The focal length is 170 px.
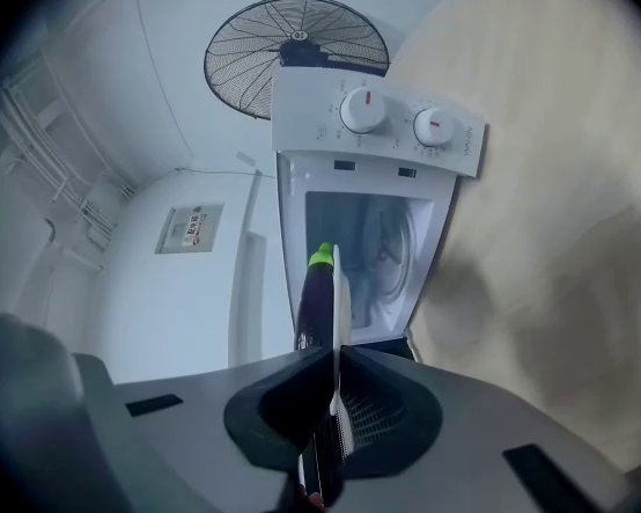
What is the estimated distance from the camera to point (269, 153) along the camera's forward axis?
1.410 metres

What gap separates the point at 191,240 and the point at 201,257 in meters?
0.225

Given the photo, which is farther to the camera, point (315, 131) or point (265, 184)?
point (265, 184)

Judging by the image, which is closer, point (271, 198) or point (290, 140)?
point (290, 140)

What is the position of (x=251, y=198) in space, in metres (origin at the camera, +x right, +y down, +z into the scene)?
(-0.579, -0.481, 1.393)

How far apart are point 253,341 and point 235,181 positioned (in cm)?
130.5

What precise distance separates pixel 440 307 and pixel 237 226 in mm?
1309

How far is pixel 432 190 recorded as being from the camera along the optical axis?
0.205 meters

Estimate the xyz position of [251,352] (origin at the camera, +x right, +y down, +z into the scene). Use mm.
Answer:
(-454, 613, 1014)

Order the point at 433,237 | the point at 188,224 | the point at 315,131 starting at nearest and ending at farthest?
the point at 315,131 < the point at 433,237 < the point at 188,224

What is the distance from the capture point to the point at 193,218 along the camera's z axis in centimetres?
128.1

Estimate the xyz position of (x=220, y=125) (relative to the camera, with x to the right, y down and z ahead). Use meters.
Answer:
(-0.827, -1.049, 1.143)

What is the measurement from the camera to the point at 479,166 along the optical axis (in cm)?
16.8

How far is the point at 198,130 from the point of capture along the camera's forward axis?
3.738 ft

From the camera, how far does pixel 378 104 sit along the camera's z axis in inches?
4.80

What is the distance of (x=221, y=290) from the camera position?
1.037 metres

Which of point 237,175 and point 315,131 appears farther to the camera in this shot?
point 237,175

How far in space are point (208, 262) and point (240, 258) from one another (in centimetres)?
21.6

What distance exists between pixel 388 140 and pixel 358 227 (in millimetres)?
360

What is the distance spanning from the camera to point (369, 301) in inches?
17.08

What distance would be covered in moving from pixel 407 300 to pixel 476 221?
19.6 centimetres

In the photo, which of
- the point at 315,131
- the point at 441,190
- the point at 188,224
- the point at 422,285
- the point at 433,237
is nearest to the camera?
the point at 315,131

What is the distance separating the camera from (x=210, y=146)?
4.249ft
